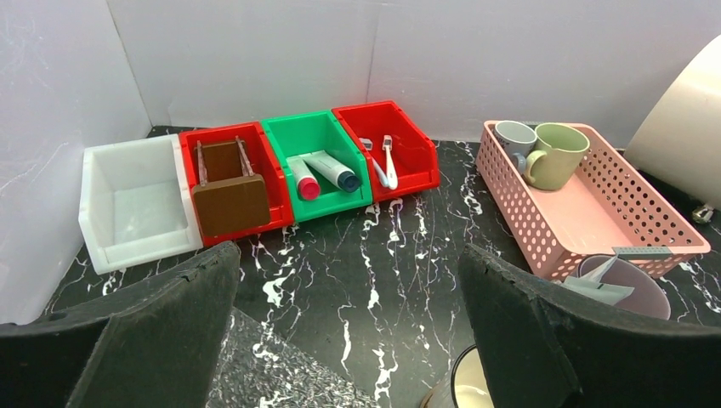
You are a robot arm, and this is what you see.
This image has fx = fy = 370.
(1) In which lateral direction, left or right, does the purple cup seen at [647, 302] sit relative to the gripper?
(1) left
(2) right
Solution: 2
(2) Teleop check — nudging the hand 4.2 cm forward, would it still be short of the purple cup seen at [647, 302]?
(1) No
(2) Yes
Solution: 2
